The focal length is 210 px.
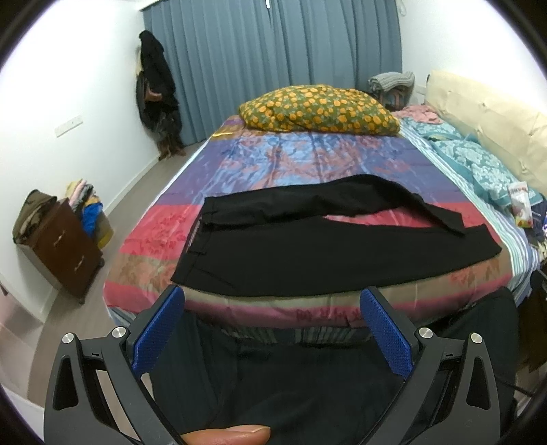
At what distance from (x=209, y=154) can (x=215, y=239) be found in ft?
2.20

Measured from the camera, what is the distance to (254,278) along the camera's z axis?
420mm

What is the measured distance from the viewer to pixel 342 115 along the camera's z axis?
3.362 ft

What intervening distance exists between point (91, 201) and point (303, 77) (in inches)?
96.77

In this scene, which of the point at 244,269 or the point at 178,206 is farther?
the point at 178,206

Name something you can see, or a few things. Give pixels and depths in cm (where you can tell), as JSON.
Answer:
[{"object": "pants", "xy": [308, 253], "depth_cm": 45.0}, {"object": "cabinet", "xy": [68, 246]}]

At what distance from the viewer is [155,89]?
5.619 ft

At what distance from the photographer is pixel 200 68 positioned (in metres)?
1.95

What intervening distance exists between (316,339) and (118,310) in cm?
54.8

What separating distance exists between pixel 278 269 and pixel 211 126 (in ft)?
8.63

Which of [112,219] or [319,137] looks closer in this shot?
[319,137]

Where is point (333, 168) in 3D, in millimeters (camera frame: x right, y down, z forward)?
(248, -226, 776)

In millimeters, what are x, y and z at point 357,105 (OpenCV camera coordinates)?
(504, -702, 1000)

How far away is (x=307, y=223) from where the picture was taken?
51.1cm

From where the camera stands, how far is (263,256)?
45.7 cm

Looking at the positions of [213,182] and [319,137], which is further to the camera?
[319,137]

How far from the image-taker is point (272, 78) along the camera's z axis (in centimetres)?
202.8

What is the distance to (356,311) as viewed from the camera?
0.37 meters
